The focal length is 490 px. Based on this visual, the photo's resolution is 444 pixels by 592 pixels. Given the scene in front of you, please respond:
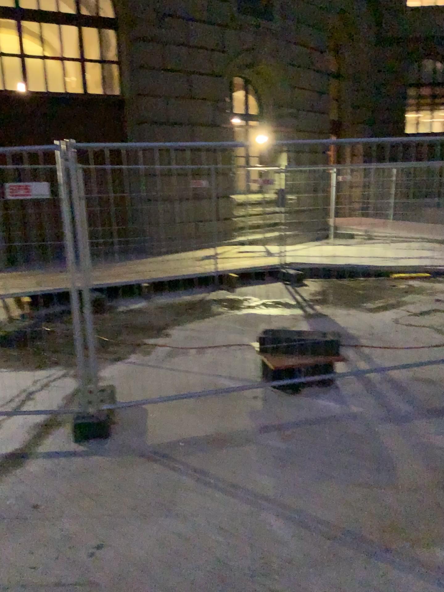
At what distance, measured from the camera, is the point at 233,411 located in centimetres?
364

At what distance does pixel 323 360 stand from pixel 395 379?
28.1 inches

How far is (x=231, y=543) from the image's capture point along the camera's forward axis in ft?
7.48

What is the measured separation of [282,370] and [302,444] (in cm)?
89

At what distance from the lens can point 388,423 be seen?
11.2 feet

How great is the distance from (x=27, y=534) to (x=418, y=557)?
6.02 ft

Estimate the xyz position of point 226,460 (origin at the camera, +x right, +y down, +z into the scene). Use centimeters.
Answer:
(3, 104, 299)

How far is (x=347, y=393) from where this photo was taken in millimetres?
3893

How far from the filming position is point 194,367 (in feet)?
14.6

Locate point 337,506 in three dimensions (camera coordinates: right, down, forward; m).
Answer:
(0.60, 1.12, 2.53)

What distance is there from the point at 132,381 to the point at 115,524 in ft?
6.02

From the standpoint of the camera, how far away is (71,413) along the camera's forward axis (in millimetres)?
3674

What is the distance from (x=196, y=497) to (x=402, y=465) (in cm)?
124

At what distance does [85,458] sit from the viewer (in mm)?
3104

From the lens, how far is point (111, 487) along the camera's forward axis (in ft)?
9.09

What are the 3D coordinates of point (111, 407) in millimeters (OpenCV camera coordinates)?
(-850, 909, 3797)

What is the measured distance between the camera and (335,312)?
378 cm

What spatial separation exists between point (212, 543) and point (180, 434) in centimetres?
110
